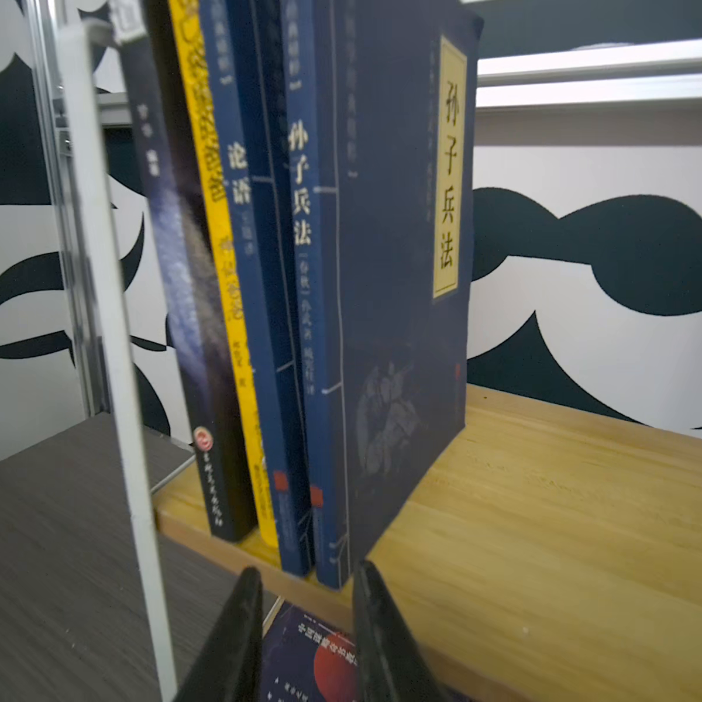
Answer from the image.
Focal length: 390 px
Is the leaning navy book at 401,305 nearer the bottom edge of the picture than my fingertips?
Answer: No.
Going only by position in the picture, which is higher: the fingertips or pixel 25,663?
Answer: In the picture, the fingertips appear higher than pixel 25,663.
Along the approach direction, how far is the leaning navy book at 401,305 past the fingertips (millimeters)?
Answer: 71 millimeters from the fingertips.
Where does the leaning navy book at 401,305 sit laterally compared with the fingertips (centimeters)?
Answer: Roughly 3.4 centimeters to the right for the leaning navy book at 401,305.
